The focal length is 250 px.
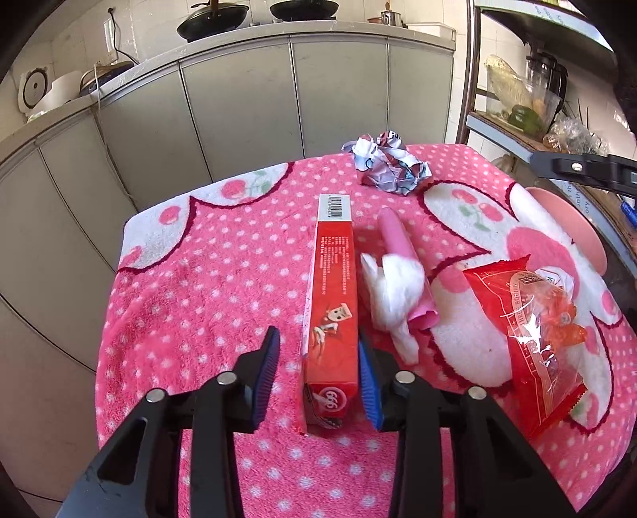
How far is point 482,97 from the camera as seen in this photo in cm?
44.7

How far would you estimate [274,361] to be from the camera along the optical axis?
0.10 m

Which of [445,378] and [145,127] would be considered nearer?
[445,378]

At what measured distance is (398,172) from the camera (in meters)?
0.22

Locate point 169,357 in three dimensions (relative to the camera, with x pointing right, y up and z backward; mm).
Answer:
(-103, -60, -142)

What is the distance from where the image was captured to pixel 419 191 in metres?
0.25

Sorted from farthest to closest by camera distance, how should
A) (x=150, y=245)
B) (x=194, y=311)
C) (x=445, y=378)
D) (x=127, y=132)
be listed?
(x=127, y=132), (x=150, y=245), (x=194, y=311), (x=445, y=378)

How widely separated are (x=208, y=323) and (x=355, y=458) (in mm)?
130

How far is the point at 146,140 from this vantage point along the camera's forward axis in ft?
2.16

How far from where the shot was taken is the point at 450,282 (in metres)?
0.17

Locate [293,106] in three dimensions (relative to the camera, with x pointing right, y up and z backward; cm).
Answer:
(-8.7, 61.9, -76.9)

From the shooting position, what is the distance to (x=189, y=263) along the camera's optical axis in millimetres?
195

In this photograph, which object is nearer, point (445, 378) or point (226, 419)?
point (226, 419)

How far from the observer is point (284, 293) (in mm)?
174

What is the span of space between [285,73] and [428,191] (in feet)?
2.56

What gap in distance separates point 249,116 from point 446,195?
0.81 metres

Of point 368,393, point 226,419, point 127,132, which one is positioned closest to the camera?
point 226,419

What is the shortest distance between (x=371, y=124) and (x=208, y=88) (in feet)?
2.24

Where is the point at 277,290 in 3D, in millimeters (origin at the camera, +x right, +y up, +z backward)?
(-28, -14, -176)

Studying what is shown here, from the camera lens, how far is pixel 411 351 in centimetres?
13.3

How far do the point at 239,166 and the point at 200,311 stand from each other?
2.901ft

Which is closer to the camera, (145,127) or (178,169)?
(145,127)

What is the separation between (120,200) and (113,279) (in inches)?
13.30
